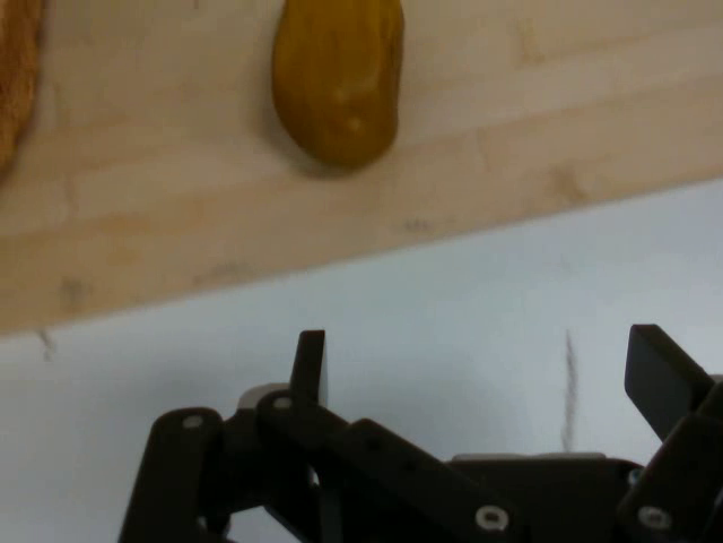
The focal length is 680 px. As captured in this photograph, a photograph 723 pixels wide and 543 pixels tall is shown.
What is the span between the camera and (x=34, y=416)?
309mm

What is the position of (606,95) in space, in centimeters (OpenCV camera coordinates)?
(11.4, -8.2, 32.3)

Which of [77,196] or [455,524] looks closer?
[455,524]

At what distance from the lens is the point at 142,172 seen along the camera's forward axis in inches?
13.07

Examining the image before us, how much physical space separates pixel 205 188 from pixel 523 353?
0.167 m

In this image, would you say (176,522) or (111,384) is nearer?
(176,522)

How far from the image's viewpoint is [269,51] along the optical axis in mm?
341

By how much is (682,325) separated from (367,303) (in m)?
0.137

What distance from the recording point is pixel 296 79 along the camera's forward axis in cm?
28.5

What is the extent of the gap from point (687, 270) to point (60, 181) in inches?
11.57

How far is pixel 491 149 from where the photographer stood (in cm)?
32.1

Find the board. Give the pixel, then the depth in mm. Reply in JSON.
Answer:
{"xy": [170, 225], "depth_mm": 325}

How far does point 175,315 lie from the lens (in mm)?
315

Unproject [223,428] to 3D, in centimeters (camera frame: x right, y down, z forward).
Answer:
(-2.7, 3.0, 13.2)

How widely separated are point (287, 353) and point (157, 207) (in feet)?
0.312

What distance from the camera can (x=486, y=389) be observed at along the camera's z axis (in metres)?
0.297

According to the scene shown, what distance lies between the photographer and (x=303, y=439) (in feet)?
0.403
